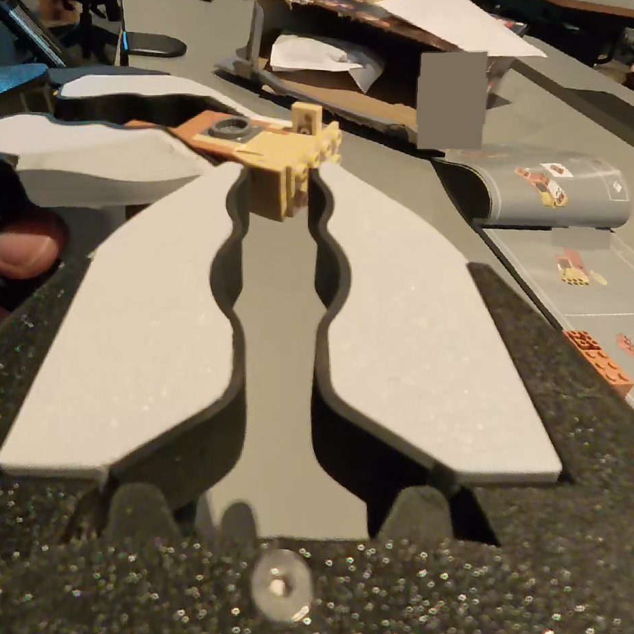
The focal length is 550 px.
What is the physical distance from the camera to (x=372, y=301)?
89mm

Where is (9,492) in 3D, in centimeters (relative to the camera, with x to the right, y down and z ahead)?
(-3.4, 1.9, 6.3)

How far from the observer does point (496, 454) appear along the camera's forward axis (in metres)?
0.071

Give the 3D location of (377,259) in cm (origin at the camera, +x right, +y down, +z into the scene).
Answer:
(1.0, -1.1, 9.6)

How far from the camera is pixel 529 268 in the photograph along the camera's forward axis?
39.3 cm

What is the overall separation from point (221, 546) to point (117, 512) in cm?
1.3

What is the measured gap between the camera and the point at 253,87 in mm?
536

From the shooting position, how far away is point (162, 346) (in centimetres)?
7.9

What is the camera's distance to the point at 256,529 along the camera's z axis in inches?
8.98

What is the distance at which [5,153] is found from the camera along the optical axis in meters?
0.142

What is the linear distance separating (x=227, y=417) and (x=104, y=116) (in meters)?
0.151

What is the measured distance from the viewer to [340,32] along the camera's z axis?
0.599m

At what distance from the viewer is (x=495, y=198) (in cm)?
40.3

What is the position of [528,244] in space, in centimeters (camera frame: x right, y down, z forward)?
(15.5, -5.9, 41.5)
